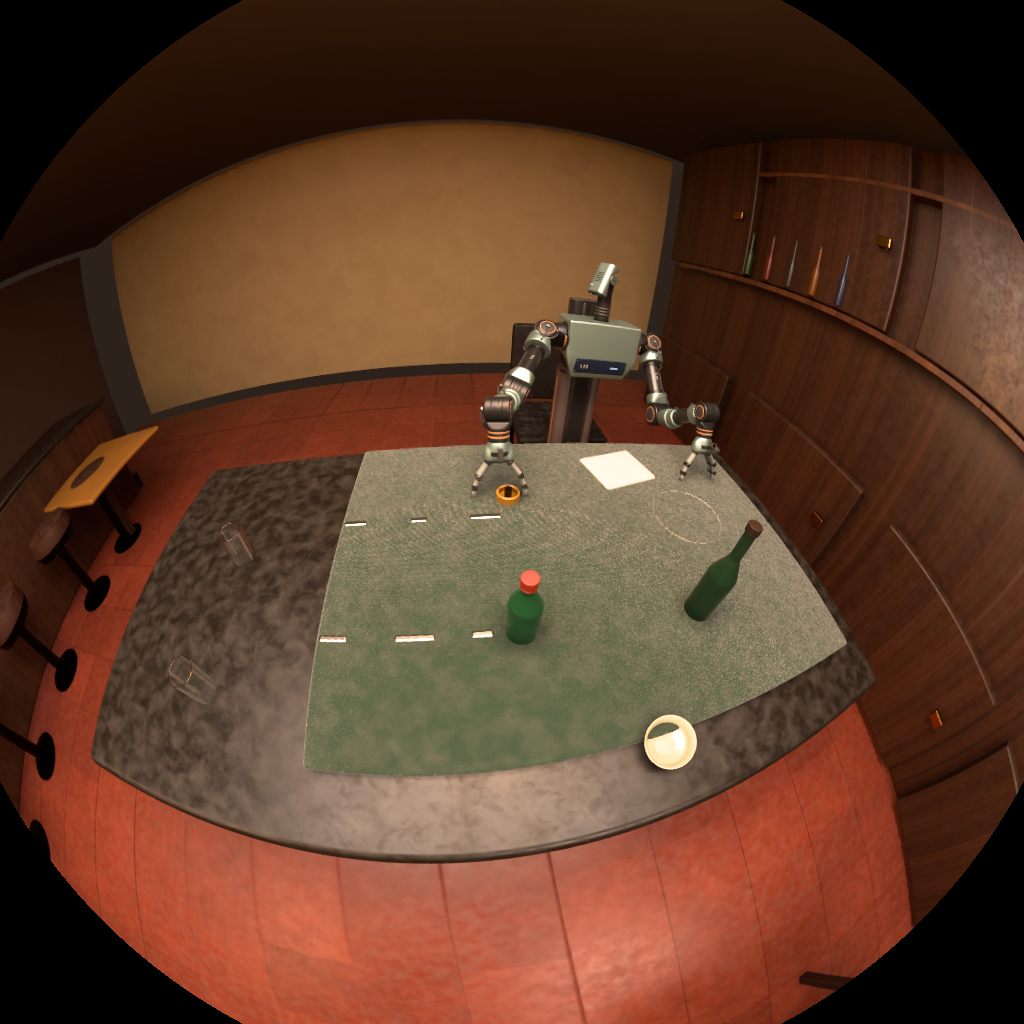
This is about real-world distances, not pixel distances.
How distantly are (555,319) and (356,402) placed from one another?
2718 millimetres

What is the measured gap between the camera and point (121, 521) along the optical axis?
1553 mm

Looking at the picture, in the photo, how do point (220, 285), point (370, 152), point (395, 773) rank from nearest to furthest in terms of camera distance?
point (395, 773), point (370, 152), point (220, 285)

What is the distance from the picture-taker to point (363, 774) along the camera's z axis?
0.443 m

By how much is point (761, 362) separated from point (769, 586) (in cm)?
212.7

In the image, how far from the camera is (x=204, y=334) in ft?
10.193

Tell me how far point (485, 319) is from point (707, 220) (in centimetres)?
288.6

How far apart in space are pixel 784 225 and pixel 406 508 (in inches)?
113.82

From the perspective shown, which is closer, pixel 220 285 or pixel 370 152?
pixel 370 152

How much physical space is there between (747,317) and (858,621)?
90.52 inches

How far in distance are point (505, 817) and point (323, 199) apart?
5148 millimetres

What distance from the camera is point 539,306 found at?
12.930 feet

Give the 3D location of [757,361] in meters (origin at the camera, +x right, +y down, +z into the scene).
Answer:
(1.869, -1.146, 2.023)

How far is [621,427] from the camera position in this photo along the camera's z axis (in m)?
3.204

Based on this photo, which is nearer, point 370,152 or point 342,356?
point 370,152

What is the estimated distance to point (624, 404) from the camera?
3.646 metres

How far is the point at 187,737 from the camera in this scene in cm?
39.3

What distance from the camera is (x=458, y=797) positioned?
17.52 inches

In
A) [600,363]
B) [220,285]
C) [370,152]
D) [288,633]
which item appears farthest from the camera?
[220,285]

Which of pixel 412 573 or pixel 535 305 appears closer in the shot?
pixel 412 573

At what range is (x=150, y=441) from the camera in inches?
111.10

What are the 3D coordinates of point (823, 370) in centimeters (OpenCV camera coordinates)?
(197.0, -89.5, 144.8)

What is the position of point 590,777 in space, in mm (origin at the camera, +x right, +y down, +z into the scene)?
(138, 468, 480)
